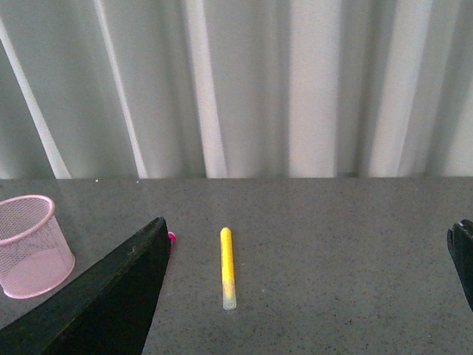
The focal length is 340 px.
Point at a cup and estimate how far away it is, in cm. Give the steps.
Position in the image: (32, 245)
Edges: (37, 195), (37, 295)
Size in the image = 295 − 195 = 100 px
Actual size ≈ 12.5 cm
Depth = focal length × actual size ÷ size in the image = 340 × 12.5 ÷ 100 = 42.5 cm
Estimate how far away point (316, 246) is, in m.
0.496
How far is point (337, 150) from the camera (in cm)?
66.0
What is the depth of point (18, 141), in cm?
65.8
